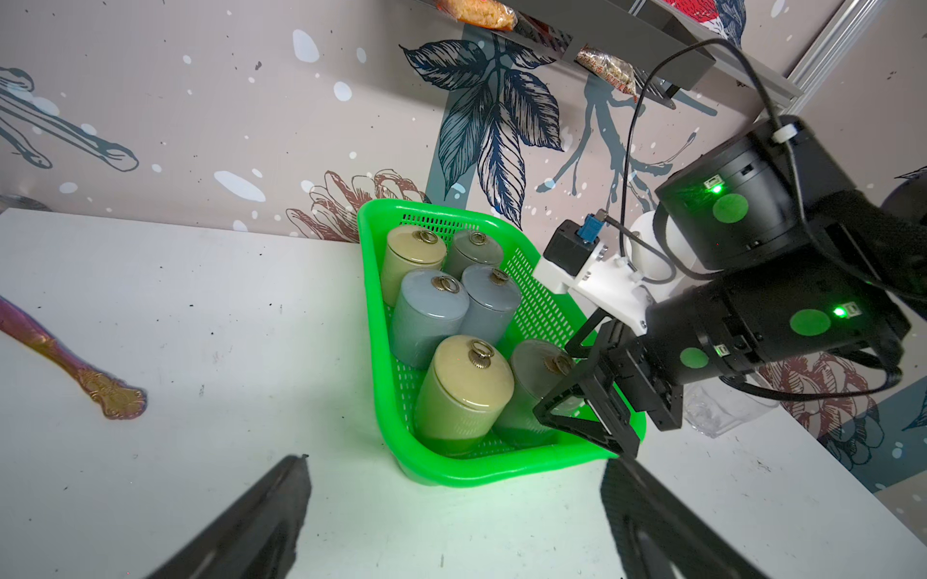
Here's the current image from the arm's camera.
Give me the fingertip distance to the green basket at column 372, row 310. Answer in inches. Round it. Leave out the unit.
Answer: 9
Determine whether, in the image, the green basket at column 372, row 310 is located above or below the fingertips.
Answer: Above.
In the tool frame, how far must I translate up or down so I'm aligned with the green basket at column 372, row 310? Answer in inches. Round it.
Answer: down 3
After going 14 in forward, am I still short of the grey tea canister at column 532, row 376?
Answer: No.
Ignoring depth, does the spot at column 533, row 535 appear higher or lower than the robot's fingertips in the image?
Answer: Lower.
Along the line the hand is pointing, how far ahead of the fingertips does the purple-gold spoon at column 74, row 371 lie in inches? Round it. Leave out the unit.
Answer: 6
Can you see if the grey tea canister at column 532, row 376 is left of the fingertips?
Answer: No.
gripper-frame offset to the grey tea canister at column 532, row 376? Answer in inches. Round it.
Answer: right 3, down 5, forward 7
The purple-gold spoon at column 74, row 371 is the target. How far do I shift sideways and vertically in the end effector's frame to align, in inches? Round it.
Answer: left 13, down 4
